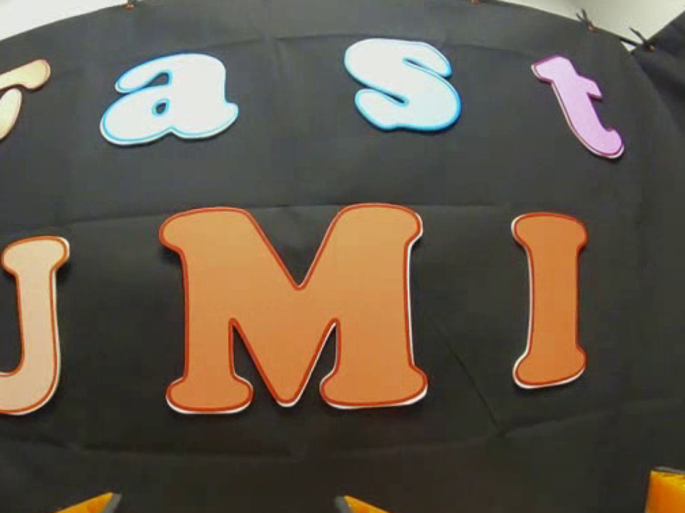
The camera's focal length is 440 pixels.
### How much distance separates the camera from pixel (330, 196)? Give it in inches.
About 24.9 inches

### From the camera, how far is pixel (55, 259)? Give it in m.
About 0.554 meters

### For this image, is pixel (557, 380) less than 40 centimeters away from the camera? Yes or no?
No

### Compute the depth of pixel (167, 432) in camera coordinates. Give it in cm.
About 53.2 centimeters

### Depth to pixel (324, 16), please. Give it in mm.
About 724 millimeters

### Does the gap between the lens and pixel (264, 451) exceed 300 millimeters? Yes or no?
Yes

